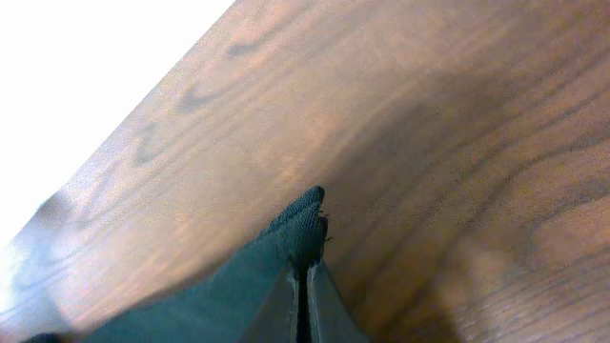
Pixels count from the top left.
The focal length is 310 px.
the point at (396, 55) camera range: 8 inches.
the point at (406, 66) camera range: 8 inches.
the point at (112, 284) camera range: 13 inches.
